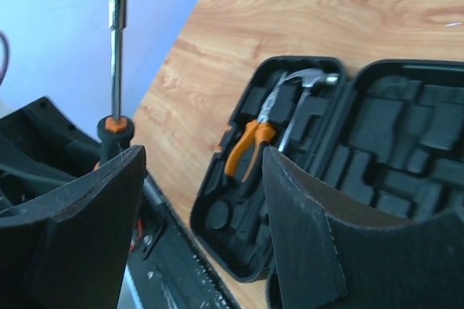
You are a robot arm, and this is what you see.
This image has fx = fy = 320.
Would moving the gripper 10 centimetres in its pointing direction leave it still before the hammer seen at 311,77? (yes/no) yes
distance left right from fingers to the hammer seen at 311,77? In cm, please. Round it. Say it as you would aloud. right: eleven centimetres
